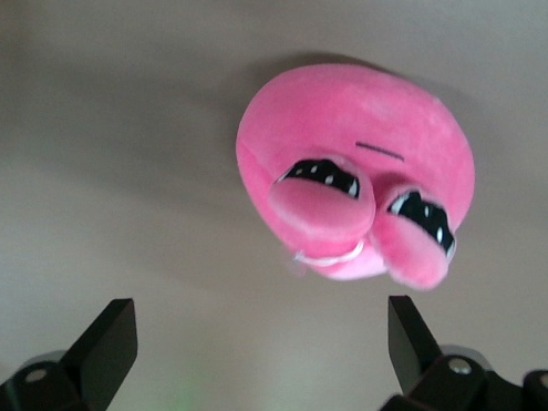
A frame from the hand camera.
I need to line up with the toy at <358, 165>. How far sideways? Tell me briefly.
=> The side-to-side move that centers the gripper on the toy at <358, 165> is 2.1 in right.
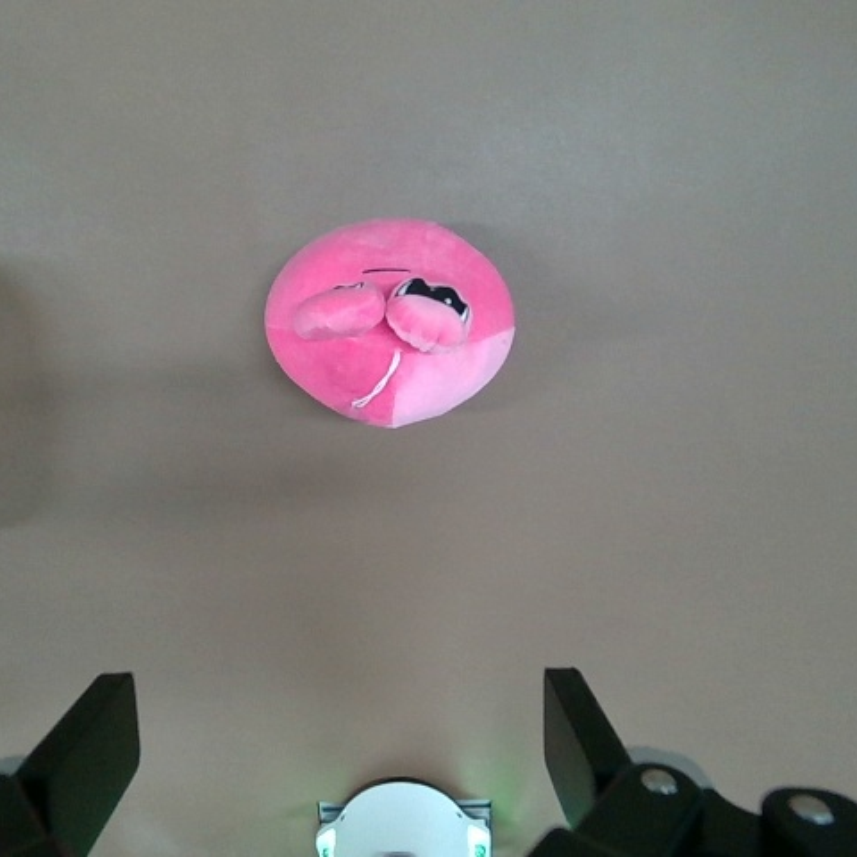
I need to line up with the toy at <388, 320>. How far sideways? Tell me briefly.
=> The side-to-side move that centers the gripper on the toy at <388, 320> is 0.6 in right.
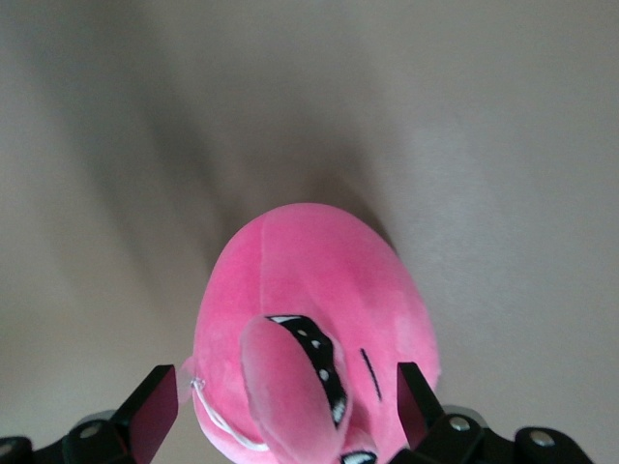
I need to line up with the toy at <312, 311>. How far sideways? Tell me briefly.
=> The side-to-side move that centers the gripper on the toy at <312, 311> is 0.5 in right.
